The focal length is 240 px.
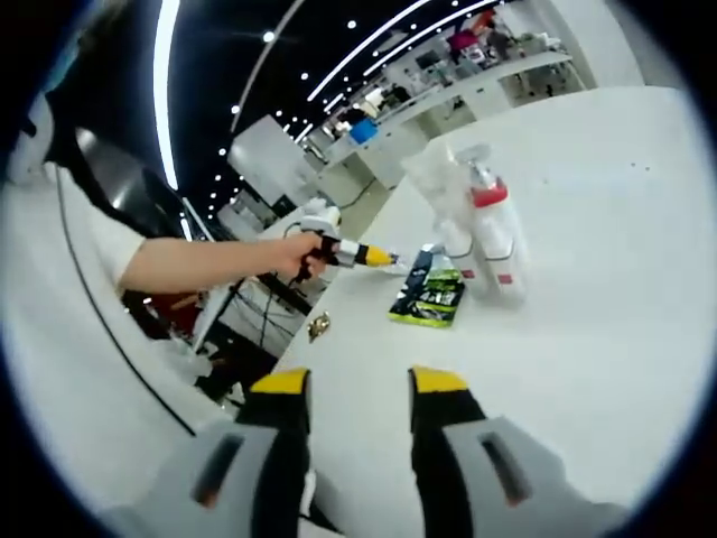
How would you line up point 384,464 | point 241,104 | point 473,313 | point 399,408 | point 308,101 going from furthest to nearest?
point 308,101, point 241,104, point 473,313, point 399,408, point 384,464

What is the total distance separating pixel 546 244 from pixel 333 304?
0.420 m

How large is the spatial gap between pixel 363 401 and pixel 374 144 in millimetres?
2763

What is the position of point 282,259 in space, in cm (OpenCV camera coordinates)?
(-13.3, -1.1, 38.9)

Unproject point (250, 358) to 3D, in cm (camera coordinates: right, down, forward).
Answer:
(-83.4, 69.9, 154.4)

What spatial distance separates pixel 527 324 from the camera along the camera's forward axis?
0.651 feet

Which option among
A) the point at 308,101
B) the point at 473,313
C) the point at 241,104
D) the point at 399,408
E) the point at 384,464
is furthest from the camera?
the point at 308,101

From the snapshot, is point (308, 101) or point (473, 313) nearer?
point (473, 313)

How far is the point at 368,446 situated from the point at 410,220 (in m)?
0.462

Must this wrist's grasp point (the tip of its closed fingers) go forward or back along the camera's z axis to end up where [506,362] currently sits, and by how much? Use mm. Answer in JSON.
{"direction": "forward", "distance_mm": 61}

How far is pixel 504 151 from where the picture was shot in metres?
0.444

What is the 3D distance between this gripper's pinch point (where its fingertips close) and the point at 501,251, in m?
0.149

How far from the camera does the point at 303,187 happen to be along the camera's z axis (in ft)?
13.481

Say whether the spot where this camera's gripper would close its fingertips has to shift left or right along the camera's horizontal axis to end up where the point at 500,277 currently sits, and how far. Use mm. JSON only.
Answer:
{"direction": "right", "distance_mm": 129}

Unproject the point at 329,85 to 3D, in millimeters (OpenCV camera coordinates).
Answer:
(-701, -4151, 4202)

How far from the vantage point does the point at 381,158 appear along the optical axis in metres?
2.650

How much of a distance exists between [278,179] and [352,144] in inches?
68.62

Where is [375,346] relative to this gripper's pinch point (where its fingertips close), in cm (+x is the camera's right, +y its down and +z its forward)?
(1.2, 6.5, 20.6)

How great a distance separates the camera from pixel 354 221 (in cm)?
306.7

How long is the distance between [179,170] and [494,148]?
4.542 m

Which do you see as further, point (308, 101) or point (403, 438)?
point (308, 101)

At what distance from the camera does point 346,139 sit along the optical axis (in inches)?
117.22

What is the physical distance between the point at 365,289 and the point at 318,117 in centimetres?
537.1

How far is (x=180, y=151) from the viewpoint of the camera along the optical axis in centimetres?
257.7

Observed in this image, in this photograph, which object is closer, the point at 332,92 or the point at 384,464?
the point at 384,464

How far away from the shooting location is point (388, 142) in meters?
2.407

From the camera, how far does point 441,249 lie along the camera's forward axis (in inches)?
14.92
